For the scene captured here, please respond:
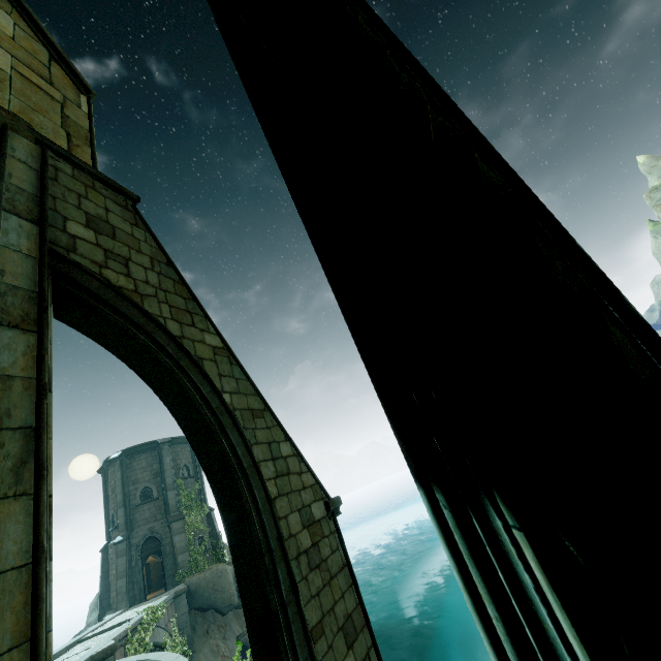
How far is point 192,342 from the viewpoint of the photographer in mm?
5469

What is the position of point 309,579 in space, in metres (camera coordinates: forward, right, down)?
(5.10, -0.33, 3.85)

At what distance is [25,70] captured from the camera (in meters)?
5.18

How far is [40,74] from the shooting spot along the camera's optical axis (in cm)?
544

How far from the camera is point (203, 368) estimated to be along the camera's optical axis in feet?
17.7

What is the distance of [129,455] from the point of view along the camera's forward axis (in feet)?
81.6

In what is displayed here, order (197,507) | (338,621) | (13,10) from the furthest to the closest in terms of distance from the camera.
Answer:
(197,507) → (13,10) → (338,621)

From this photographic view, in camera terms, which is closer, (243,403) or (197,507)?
(243,403)

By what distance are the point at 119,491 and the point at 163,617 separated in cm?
1103

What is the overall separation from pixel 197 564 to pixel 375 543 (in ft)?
162

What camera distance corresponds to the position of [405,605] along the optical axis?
3469 centimetres

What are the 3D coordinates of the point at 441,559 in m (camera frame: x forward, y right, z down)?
(38.91, 13.07, 26.93)

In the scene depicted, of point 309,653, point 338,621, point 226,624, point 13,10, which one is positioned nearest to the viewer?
point 309,653

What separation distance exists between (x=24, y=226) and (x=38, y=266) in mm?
549

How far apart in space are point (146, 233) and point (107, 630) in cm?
1984

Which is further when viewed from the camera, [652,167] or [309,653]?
[652,167]

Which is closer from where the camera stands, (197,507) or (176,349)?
(176,349)

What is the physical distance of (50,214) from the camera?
4277 millimetres

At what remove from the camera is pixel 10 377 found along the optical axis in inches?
118

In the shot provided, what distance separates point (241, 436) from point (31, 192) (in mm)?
4340

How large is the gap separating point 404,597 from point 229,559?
22.1m

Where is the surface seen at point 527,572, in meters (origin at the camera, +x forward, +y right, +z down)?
(0.87, 0.52, 0.64)

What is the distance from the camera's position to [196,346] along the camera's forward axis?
549 cm
